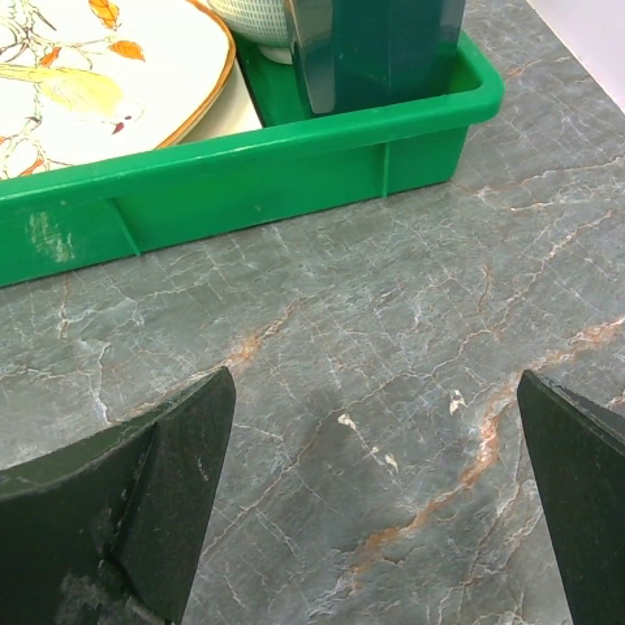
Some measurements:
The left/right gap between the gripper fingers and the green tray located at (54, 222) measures thirteen centimetres to the left.
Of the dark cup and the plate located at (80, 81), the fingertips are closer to the dark cup.
